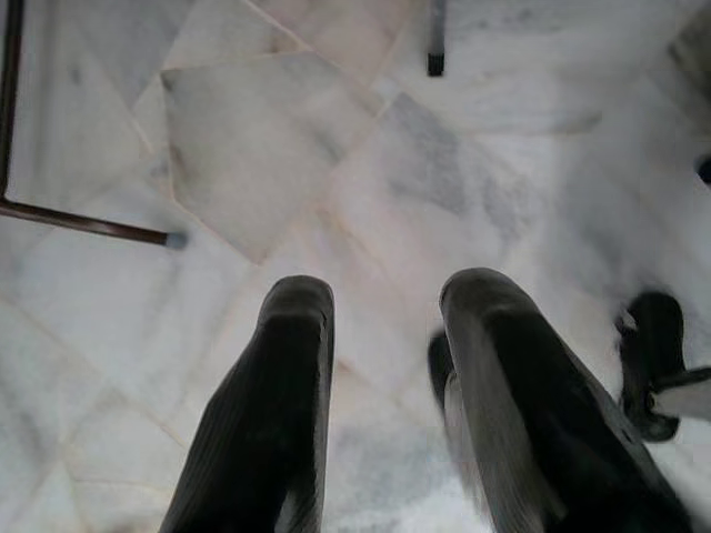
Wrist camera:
How far back from the lens is the surface at column 636, row 325, in centimetres? A rough figure will do. Say it as you would aloud. fifty-eight centimetres
Tell me the distance from the viewpoint to the surface at column 323, row 24. Use centimetres. A rough figure will do. Say it as you would aloud. sixty-seven centimetres
What distance is the surface at column 17, row 515 from the camera at, in centimetres? A rough figure will do. Say it as you would aloud. seventy-one centimetres
